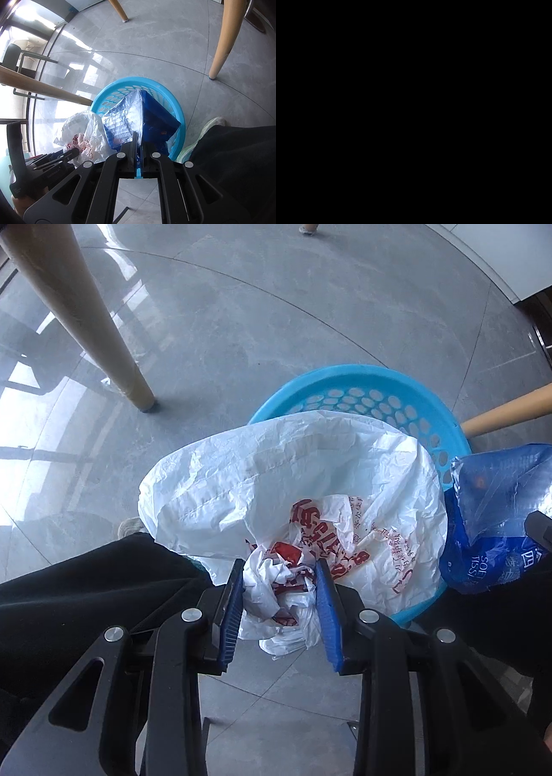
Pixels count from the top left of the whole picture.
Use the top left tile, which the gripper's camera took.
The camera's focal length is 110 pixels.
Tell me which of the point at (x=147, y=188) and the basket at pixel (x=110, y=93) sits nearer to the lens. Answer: The basket at pixel (x=110, y=93).
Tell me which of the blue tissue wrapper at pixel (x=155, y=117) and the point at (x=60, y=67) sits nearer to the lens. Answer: The blue tissue wrapper at pixel (x=155, y=117).
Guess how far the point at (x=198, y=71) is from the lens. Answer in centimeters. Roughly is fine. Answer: Approximately 42 cm.
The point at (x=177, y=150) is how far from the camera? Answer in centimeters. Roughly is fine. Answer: Approximately 21 cm.
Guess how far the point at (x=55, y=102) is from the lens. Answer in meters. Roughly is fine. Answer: Approximately 0.76 m.
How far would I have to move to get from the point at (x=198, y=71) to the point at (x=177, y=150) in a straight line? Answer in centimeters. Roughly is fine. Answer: Approximately 40 cm.
